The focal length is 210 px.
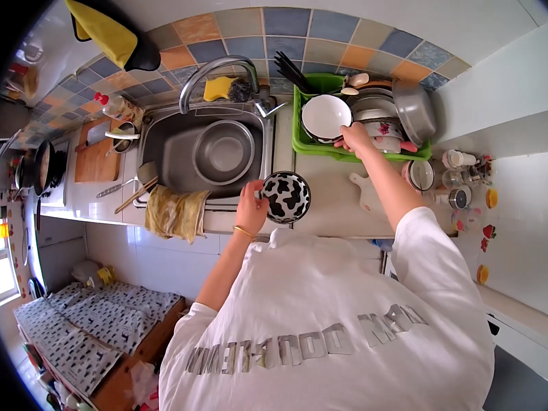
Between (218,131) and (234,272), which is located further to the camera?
(218,131)

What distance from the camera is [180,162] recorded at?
34.39 inches

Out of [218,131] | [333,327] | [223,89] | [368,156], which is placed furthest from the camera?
[218,131]

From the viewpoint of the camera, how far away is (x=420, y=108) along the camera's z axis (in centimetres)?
38.9

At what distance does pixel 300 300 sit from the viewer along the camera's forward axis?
9.76 inches

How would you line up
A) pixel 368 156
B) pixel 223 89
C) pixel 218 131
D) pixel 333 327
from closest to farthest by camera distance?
pixel 333 327 → pixel 368 156 → pixel 223 89 → pixel 218 131

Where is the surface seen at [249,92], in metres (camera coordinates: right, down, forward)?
(-0.076, -0.322, 0.538)

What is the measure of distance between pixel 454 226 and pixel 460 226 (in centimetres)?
4.4

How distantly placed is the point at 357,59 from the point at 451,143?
0.433m

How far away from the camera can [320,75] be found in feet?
1.681

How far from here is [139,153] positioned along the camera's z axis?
2.288ft

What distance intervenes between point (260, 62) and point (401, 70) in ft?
1.285

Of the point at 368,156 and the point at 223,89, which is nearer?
the point at 368,156

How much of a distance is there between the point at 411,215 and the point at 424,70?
0.435 meters

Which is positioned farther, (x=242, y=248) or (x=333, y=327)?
(x=242, y=248)

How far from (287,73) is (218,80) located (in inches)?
9.36

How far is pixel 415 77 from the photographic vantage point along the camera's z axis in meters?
0.418

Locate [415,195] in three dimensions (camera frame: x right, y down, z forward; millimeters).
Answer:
(271, -22, 341)

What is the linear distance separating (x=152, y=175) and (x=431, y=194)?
1073 mm

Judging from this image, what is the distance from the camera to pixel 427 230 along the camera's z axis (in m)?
0.278

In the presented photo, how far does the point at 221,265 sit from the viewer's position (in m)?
0.400

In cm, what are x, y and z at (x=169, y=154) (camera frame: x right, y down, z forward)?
(-47.5, -23.0, 84.6)

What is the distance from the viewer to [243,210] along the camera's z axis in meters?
0.457
